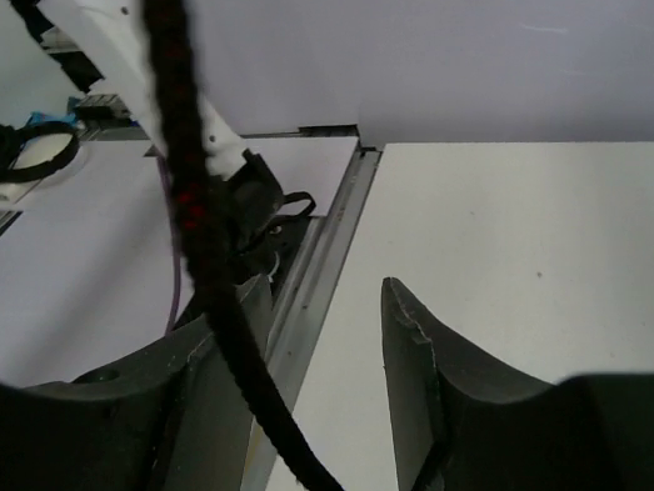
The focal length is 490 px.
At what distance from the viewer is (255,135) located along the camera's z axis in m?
0.825

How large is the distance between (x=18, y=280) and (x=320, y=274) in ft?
1.362

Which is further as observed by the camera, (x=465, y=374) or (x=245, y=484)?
(x=245, y=484)

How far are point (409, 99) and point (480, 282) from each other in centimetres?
32.6

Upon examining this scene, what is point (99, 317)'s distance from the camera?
575 mm

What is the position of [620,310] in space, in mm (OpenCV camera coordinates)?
(273, 61, 443)

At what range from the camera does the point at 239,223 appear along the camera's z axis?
0.465 metres

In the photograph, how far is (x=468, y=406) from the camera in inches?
1.93

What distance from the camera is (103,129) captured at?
0.973m

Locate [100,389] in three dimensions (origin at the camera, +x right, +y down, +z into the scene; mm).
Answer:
(-30, 19, 67)

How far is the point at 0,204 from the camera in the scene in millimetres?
811

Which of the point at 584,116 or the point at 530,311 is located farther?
the point at 584,116

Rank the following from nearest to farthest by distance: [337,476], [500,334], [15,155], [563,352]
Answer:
[337,476] < [563,352] < [500,334] < [15,155]

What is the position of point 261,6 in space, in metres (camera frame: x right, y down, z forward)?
(-0.089, -0.329, 0.668)

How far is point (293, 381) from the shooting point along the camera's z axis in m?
0.462

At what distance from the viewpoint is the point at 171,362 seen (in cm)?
8.5

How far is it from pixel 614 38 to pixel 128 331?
0.668m

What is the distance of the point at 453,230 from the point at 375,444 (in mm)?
268

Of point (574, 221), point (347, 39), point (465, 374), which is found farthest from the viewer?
point (347, 39)

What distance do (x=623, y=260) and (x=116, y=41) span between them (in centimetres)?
50.3

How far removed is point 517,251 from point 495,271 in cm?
3.8

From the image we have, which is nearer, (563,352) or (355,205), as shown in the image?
(563,352)

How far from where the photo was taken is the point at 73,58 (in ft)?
1.310
